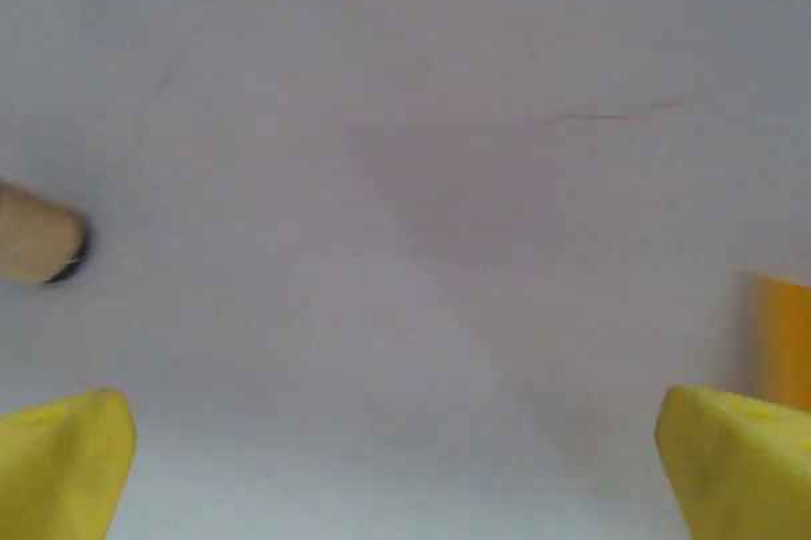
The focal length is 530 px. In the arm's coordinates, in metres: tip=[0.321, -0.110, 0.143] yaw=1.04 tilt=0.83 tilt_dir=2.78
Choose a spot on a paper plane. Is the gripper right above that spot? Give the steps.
Paper plane: at (787, 340)
Spot straight below the gripper: (453, 419)
Offset right in the image ≈ 0.126 m
Offset up in the image ≈ 0.026 m
Image right, in the arm's axes = (cos(yaw), sin(yaw)) = (cos(1.04), sin(1.04)) = (0.506, 0.862)
Image up, in the arm's axes = (-sin(yaw), cos(yaw)) = (-0.862, 0.506)
Move = offset right * image right + offset up * image up = 0.126 * (0.506, 0.862) + 0.026 * (-0.862, 0.506) = (0.041, 0.122) m
Target = tip + move = (0.321, -0.110) + (0.041, 0.122) = (0.362, 0.012) m
Length of the move = sqrt(0.041^2 + 0.122^2) = 0.129 m
Lined up (within 0.02 m)? 0.129 >= 0.02, so no
